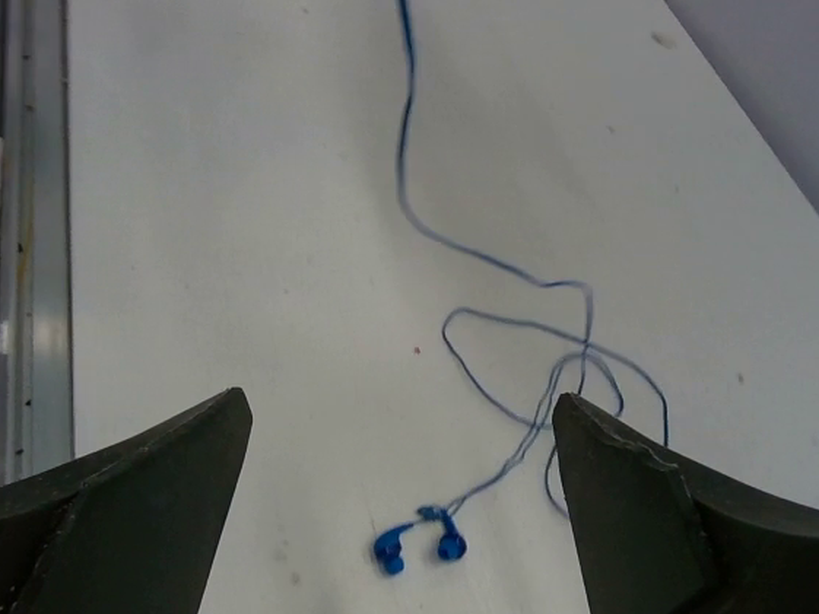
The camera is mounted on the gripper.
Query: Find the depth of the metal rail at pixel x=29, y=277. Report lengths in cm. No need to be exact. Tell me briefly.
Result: About 36 centimetres from the camera.
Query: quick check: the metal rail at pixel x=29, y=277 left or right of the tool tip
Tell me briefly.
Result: Hmm, left.
